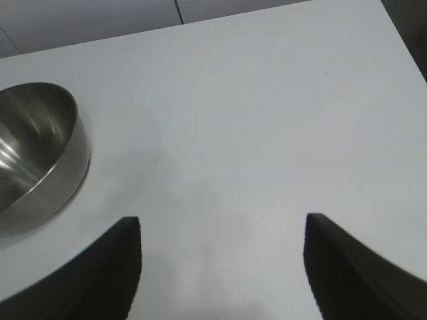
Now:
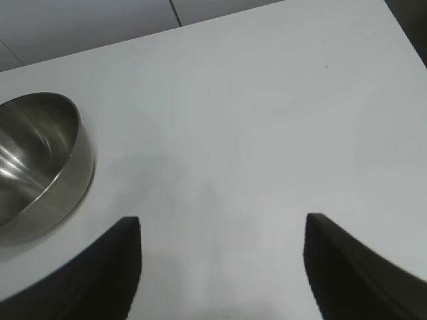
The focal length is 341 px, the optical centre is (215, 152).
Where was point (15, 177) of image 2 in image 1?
[8, 166]
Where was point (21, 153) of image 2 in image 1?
[16, 143]
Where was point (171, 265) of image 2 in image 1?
[163, 263]
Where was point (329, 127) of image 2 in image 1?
[328, 133]
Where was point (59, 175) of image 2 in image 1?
[53, 167]
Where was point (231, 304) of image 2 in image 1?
[222, 306]
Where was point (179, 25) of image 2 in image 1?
[182, 21]
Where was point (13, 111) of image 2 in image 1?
[9, 99]
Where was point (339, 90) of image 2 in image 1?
[339, 96]
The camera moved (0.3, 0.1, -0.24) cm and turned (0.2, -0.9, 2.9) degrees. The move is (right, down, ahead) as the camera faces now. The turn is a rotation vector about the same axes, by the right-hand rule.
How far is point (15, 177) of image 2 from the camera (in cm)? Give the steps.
In image 1: (8, 166)
Lens distortion: small
With the camera's turn undone = (8, 166) rotated by (-0.2, 0.9, -2.9) degrees = (16, 177)
Parallax in x = 16 - 15 = 1 px, too small to triangulate
Estimated depth: about 39.3 cm
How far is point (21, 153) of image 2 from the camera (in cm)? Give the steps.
In image 1: (16, 143)
Lens distortion: small
With the camera's turn undone = (16, 143) rotated by (-0.2, 0.9, -2.9) degrees = (23, 154)
Parallax in x = 23 - 21 = 2 px, too small to triangulate
Estimated depth: about 39.8 cm
